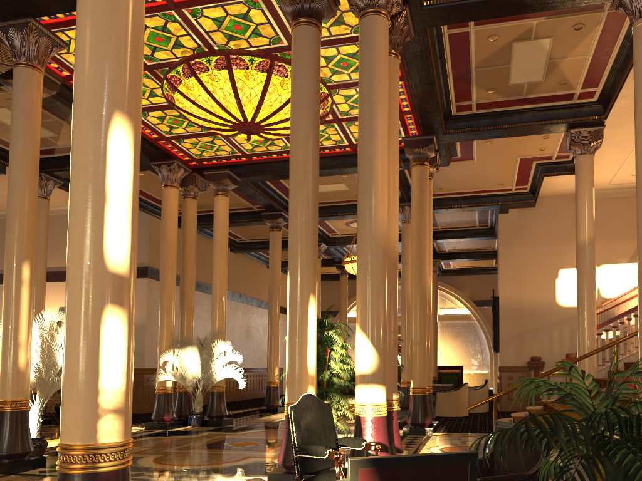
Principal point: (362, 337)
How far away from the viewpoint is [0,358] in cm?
704

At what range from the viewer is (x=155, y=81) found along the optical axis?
9.24 meters

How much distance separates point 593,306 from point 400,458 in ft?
29.6

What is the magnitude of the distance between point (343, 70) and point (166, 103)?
347 cm

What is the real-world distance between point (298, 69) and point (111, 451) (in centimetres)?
515

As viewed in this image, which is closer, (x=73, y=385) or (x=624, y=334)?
(x=73, y=385)

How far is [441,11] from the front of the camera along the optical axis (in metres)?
7.03

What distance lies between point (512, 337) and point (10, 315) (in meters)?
12.7

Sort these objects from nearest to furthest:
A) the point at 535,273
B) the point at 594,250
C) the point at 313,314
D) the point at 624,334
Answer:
the point at 313,314, the point at 594,250, the point at 624,334, the point at 535,273

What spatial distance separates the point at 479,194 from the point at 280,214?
5.72 meters

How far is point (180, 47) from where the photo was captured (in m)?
8.28

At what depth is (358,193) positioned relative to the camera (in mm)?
6188

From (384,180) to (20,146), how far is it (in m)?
4.92

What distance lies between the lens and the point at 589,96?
989cm

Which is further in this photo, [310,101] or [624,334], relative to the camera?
[624,334]

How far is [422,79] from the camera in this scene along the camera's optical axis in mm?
8674

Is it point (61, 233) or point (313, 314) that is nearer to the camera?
point (313, 314)

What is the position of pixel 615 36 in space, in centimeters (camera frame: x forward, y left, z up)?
(809, -367, 447)

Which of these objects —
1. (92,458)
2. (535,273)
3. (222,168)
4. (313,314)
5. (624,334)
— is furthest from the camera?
(535,273)

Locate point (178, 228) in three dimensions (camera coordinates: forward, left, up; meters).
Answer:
(17.79, 6.11, 3.57)

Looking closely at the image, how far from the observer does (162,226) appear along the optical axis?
1207 centimetres

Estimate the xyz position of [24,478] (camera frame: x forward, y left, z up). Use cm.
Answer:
(653, 404, -169)

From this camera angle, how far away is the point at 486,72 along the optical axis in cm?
907
